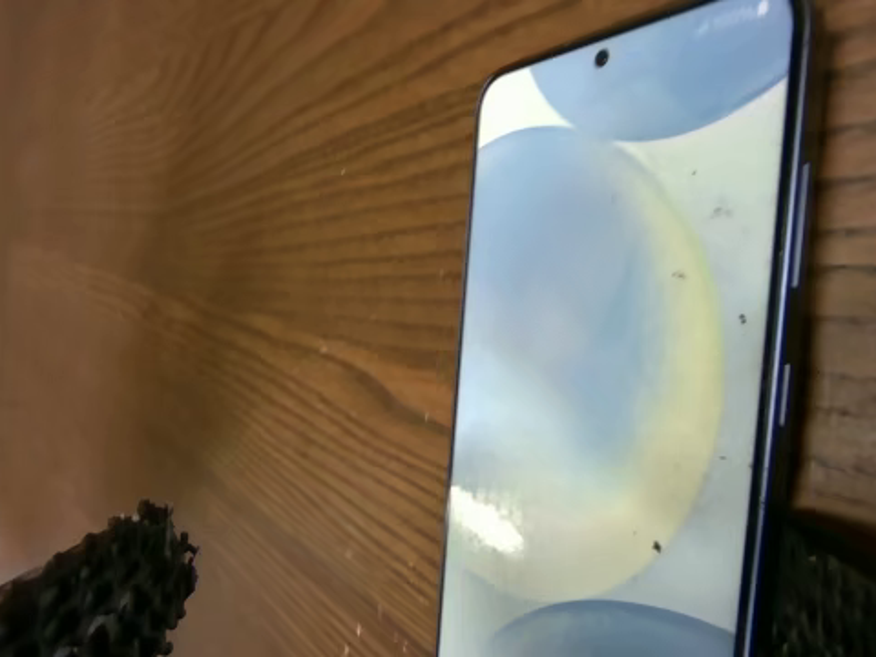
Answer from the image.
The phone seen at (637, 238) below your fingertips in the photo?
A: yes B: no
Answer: B
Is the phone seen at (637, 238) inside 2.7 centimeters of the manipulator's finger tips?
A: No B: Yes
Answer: A
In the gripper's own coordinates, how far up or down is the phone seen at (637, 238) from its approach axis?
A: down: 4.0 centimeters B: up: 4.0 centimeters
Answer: B
